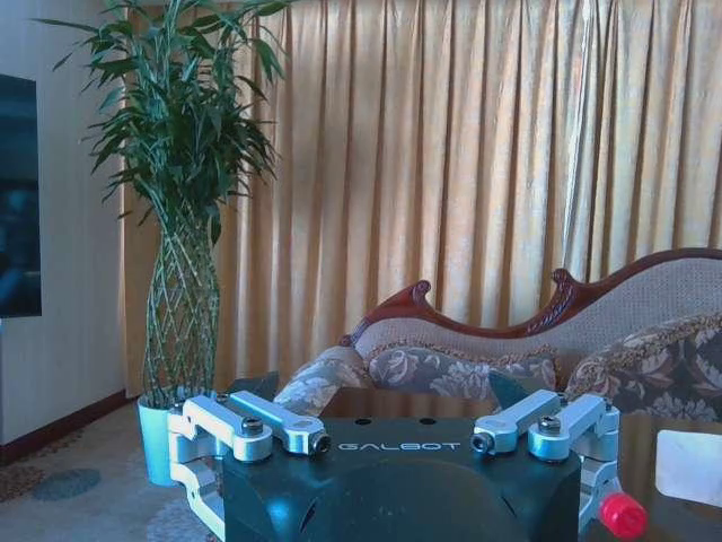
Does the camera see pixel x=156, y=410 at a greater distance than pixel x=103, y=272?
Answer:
no
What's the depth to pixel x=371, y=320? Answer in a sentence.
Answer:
It's roughly 1.91 m from the lens.
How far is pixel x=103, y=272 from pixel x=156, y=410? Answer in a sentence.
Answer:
I get 1.09 m.
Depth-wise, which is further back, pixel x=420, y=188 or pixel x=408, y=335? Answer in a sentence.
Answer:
That would be pixel x=420, y=188.
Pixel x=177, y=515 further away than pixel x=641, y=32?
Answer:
no
